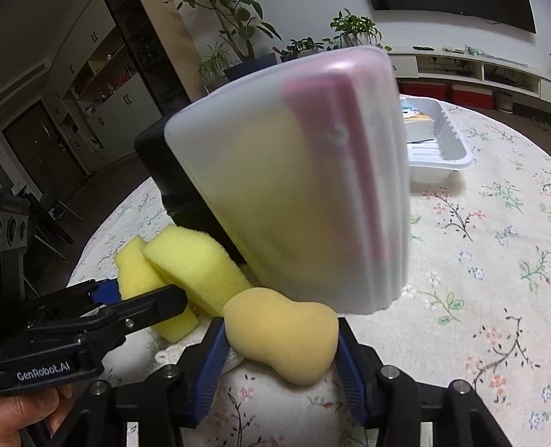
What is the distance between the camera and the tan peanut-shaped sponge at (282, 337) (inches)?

3.4 inches

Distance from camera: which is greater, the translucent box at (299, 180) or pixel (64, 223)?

pixel (64, 223)

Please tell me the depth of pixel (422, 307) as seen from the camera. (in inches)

4.6 inches

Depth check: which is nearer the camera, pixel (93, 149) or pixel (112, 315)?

pixel (112, 315)

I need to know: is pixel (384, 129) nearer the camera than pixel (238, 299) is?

yep

